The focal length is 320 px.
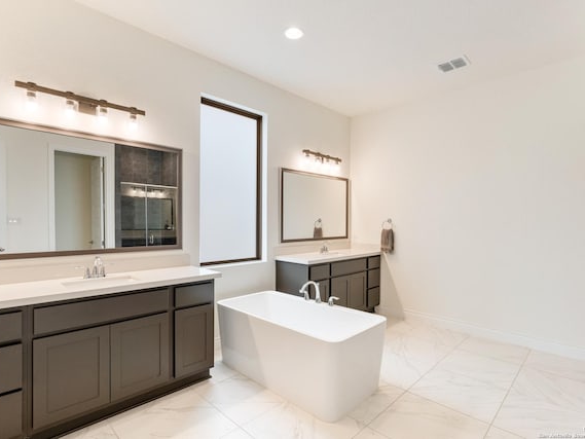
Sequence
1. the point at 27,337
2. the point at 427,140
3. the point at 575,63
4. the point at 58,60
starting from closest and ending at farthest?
the point at 27,337 < the point at 58,60 < the point at 575,63 < the point at 427,140

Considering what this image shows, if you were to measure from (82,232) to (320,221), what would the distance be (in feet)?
9.14

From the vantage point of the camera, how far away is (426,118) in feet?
13.5

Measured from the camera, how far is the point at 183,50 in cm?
300

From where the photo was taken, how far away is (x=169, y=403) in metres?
2.33

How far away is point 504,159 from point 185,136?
3.36 metres

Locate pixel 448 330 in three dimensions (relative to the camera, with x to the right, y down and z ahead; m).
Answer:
(1.90, 1.35, 3.88)

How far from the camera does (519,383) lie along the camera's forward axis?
2613 millimetres

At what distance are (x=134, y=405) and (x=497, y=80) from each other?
4.58m

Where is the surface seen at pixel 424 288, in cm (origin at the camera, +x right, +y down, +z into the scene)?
(170, 89, 413)

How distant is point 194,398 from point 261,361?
541 millimetres

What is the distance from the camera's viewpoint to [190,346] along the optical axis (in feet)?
8.27

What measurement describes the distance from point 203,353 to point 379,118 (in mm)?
3745

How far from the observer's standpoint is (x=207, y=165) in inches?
136

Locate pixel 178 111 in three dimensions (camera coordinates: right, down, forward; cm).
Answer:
(-105, -99, 298)

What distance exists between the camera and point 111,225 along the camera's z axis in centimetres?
259

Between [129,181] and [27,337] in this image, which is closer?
[27,337]

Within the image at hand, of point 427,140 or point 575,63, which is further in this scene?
point 427,140

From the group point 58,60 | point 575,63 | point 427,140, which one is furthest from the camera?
point 427,140

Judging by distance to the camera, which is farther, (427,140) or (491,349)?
(427,140)

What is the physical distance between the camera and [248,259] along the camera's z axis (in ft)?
12.2

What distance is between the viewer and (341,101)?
4272 millimetres

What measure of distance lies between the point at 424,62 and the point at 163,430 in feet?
12.3
